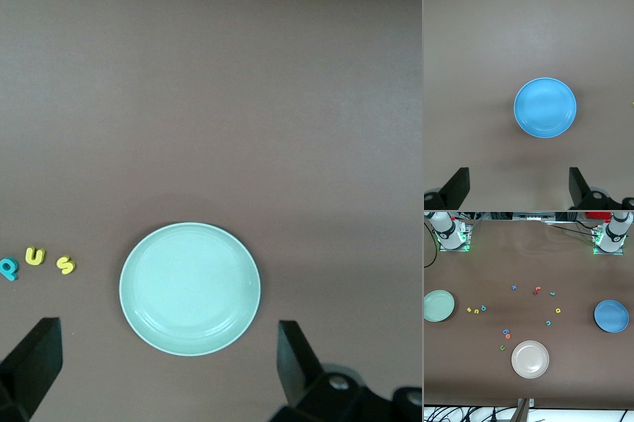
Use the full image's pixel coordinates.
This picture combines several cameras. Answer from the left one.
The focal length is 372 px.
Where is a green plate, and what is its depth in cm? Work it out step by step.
Pixel: (190, 289)
Endpoints: (119, 289), (260, 289)
Size in pixels = 260 - 119 = 141 px
True size: about 19.9 cm
Depth = focal length * true size / size in pixels = 372 * 19.9 / 141 = 52.5 cm
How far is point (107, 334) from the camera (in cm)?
55.3
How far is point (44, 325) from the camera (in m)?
0.140
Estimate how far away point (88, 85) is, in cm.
49.9
